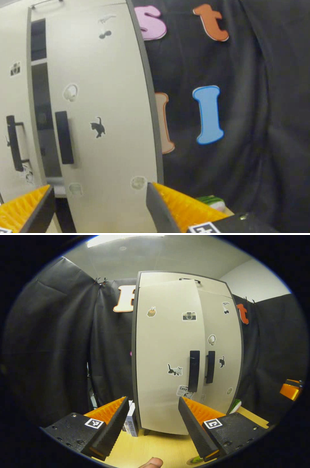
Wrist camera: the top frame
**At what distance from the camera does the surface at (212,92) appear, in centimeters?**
92.2 cm

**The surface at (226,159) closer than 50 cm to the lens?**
no

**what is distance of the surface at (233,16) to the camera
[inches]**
36.1 in

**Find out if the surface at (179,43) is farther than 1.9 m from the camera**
no

